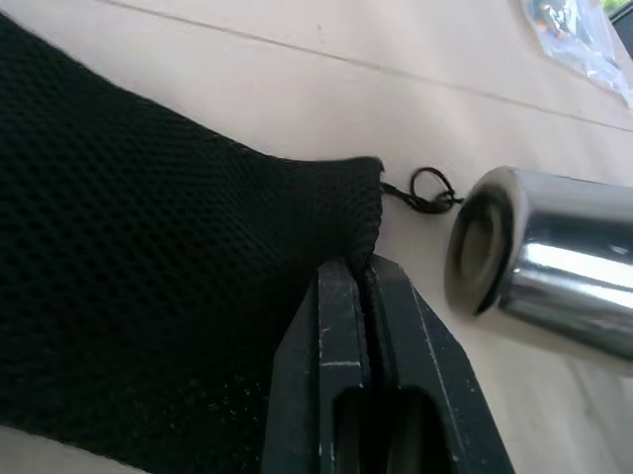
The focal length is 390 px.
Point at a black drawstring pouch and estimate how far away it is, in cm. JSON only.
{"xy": [168, 287], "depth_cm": 8.5}
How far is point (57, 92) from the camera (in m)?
0.092
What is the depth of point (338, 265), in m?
0.084
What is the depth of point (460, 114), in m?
0.229
